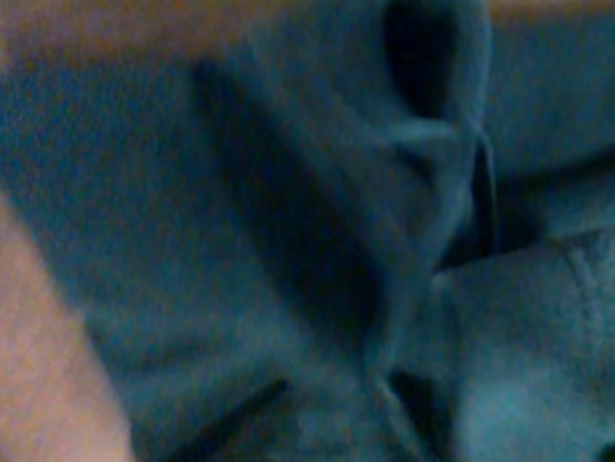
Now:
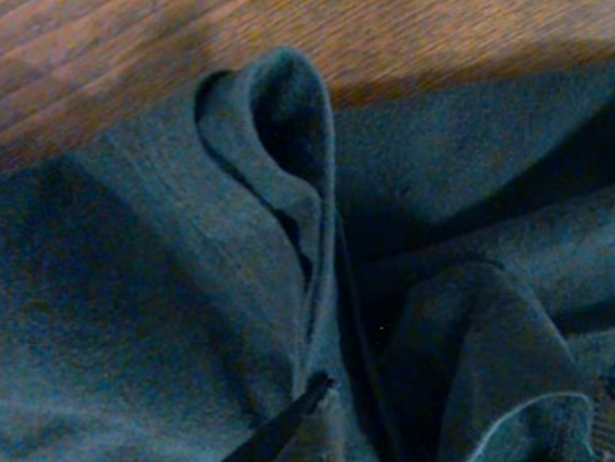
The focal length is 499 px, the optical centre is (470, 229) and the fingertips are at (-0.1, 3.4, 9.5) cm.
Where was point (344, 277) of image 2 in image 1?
[488, 203]
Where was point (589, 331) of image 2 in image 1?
out of view
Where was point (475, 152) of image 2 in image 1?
out of view
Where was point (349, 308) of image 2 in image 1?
[489, 230]
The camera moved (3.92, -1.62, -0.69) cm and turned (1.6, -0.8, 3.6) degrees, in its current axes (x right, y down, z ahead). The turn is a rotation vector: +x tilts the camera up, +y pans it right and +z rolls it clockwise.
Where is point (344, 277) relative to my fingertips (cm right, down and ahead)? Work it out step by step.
In image 1: (488, 203)
Lens distortion: small
With the camera's turn undone = (488, 203) rotated by (-1.6, 0.8, -3.6) degrees = (494, 216)
Disparity in x = 494 − 344 = 150 px
Pixels from centre = 494 − 470 = 24 px
Depth = (focal length × move right − pixels from centre × move ahead) ÷ disparity = (499 × 3.92 − 24 × (-0.69)) ÷ 150 = (1956.08 − (-16.56)) ÷ 150 = 1972.64 ÷ 150 = 13.2 cm
Right of the camera = (x − centre x) × depth ÷ focal length = (344 − 470) × 13.2 ÷ 499 = -3.3 cm
Down from the camera = (y − centre y) × depth ÷ focal length = (277 − 229) × 13.2 ÷ 499 = 1.3 cm
From the fingertips = (right, down, depth) − fingertips = (-3.3, 1.3, 13.2) − (-0.1, 3.4, 9.5) = (-3.2, -2.1, 3.7) cm
Is that point where the fingertips would close? no
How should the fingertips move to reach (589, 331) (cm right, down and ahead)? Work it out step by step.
In image 1: out of view, so can't triangulate
Depth by eye ≈ 12.5 cm
Right of the camera = (x − centre x) × depth ÷ focal length = (589 − 470) × 12.5 ÷ 499 = 3.0 cm
Down from the camera = (y − centre y) × depth ÷ focal length = (331 − 229) × 12.5 ÷ 499 = 2.6 cm
From the fingertips = (right, down, depth) − fingertips = (3.0, 2.6, 12.5) − (-0.1, 3.4, 9.5) = (3.1, -0.8, 3.0) cm
Is that point where the fingertips would close? no
